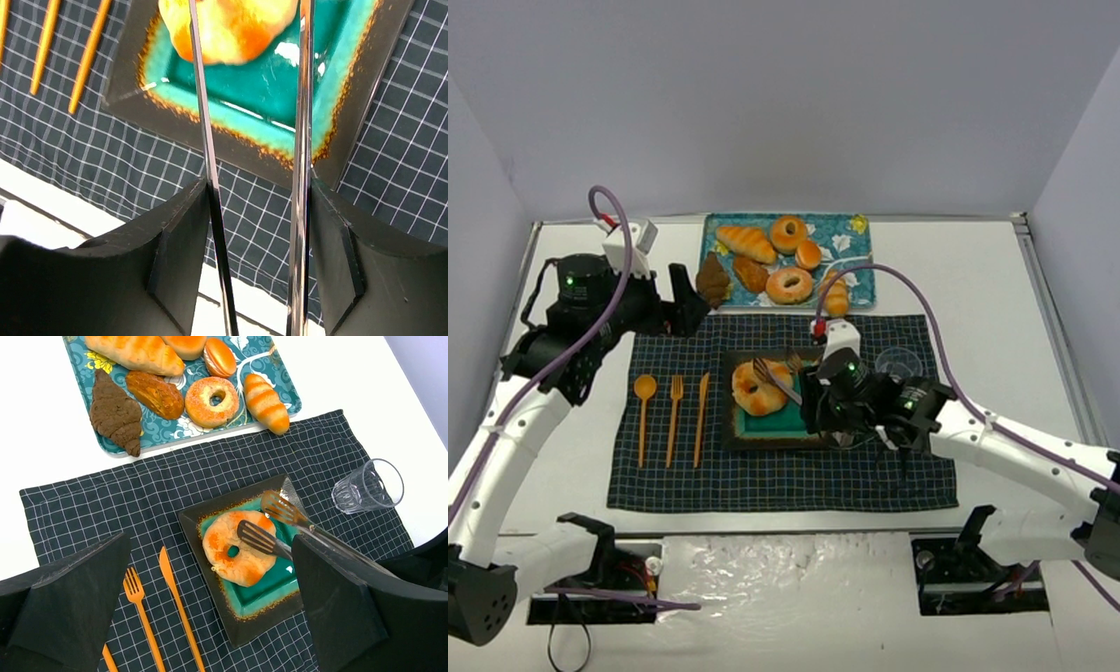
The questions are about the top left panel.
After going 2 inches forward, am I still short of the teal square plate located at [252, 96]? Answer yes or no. yes
